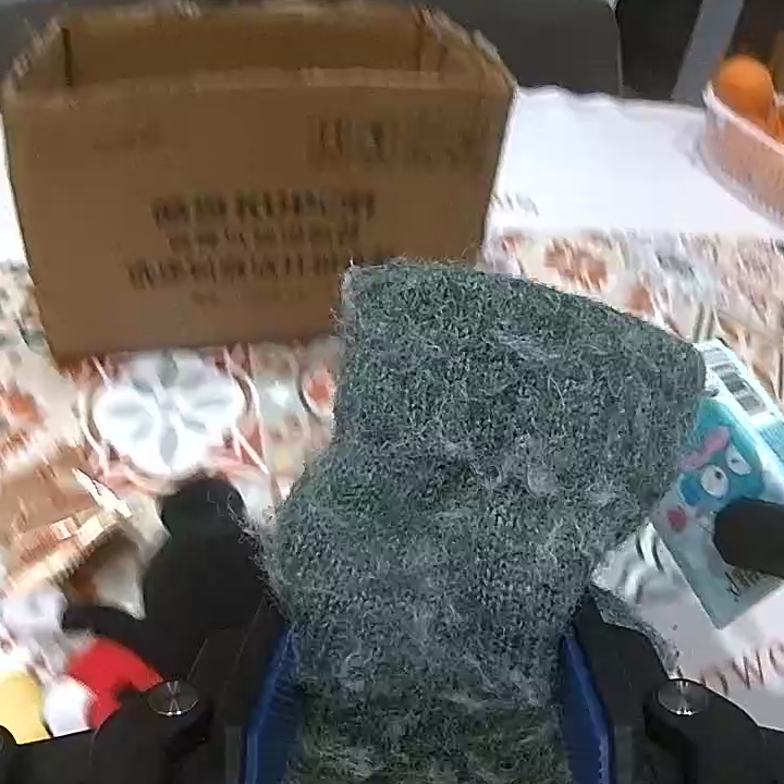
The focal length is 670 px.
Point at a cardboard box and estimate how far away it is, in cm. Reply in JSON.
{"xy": [206, 167], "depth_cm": 26.9}
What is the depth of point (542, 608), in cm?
9.3
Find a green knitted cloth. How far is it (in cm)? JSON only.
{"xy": [515, 423], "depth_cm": 9.7}
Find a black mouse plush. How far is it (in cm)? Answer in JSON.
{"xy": [206, 579], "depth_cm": 21.2}
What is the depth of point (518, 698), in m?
0.093
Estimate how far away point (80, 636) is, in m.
0.197
